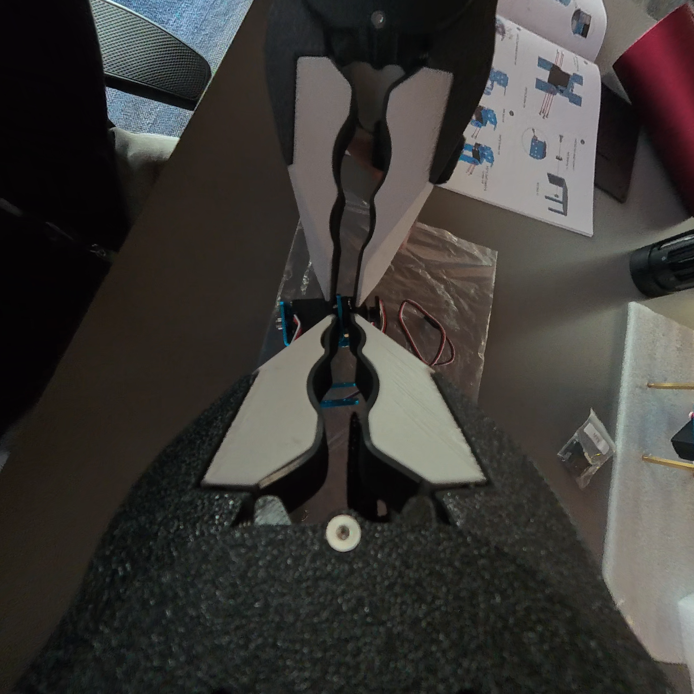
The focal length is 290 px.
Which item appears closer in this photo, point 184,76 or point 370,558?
point 370,558

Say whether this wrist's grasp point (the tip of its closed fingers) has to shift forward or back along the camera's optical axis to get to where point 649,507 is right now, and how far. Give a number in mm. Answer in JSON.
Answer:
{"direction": "forward", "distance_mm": 115}

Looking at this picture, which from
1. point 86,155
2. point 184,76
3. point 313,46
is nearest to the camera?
point 313,46

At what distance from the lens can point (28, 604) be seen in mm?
152

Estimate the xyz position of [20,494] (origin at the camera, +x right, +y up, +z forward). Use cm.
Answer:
(-17.6, -7.9, 15.7)

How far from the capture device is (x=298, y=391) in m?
0.088

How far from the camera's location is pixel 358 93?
0.156 m

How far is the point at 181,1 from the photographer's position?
39.14 inches

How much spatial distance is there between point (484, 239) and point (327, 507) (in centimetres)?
25.7

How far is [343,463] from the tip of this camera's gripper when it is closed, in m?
0.110

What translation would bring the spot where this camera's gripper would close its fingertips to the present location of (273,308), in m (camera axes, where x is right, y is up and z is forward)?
(-0.051, 0.012, 0.054)

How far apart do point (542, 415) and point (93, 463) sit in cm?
32.9

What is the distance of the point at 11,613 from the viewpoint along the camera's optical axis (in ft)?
0.492

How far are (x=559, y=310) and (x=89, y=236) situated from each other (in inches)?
16.92

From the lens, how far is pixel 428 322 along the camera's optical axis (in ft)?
0.776

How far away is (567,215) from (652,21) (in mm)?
346

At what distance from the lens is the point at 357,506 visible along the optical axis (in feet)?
0.665

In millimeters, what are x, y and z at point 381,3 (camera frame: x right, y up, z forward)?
(13, 132, 112)

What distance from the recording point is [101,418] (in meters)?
0.171

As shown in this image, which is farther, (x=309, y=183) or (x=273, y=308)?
(x=273, y=308)

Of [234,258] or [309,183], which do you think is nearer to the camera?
[309,183]

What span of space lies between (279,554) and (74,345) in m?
0.198

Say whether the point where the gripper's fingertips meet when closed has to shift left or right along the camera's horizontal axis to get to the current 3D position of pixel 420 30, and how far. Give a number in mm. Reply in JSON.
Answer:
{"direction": "right", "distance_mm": 29}

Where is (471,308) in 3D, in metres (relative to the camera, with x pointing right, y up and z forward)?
(0.107, 0.033, 0.250)

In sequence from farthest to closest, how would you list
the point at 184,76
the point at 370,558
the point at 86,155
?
the point at 184,76 → the point at 86,155 → the point at 370,558

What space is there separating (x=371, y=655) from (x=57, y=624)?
0.724ft

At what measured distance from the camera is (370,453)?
0.070 metres
